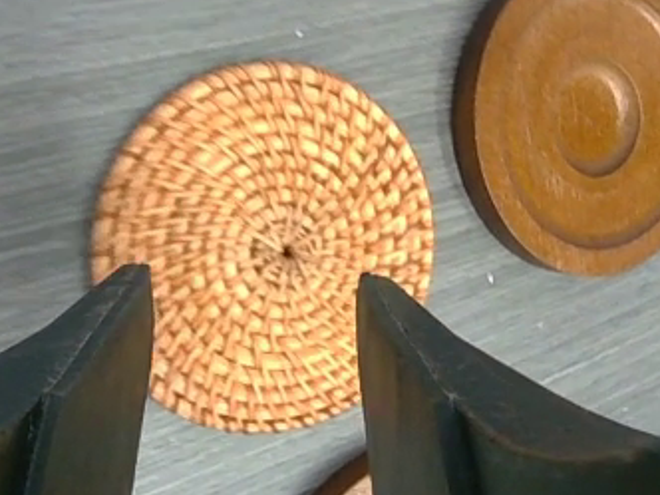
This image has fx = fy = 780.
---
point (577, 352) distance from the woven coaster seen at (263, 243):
13.2 centimetres
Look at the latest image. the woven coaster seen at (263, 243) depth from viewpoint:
22.1 centimetres
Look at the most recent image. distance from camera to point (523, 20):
25.0 centimetres
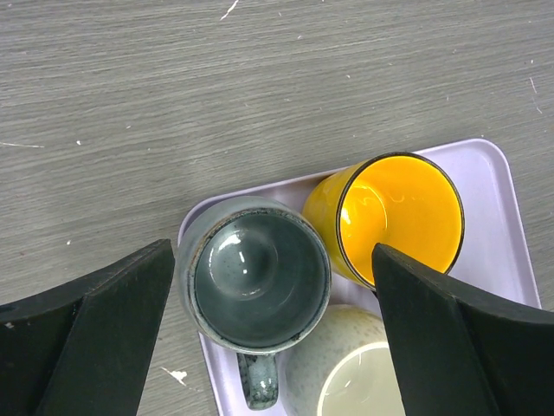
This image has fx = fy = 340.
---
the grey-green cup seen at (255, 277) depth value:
26.0 centimetres
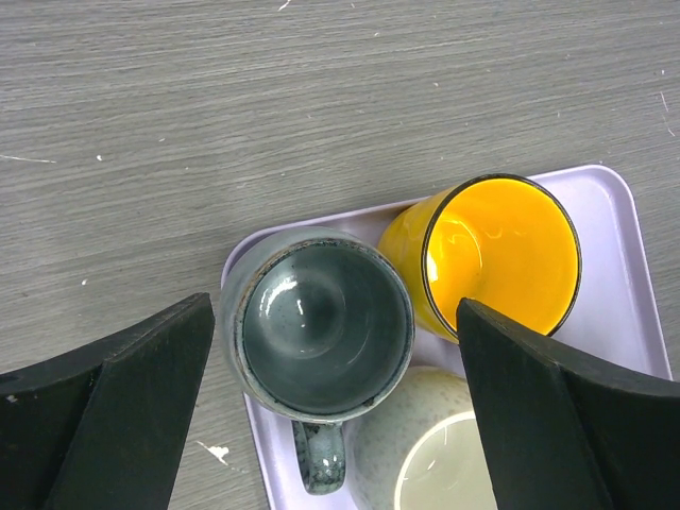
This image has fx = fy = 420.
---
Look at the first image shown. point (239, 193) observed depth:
21.6 centimetres
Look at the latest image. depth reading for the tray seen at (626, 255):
32.1 centimetres
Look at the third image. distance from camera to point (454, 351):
28.6 centimetres
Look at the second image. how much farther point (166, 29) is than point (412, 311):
15.7 centimetres
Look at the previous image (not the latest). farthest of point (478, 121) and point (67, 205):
point (478, 121)
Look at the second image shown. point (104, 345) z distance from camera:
9.0 centimetres
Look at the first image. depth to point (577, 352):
28.8 centimetres
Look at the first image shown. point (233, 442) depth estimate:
22.8 centimetres
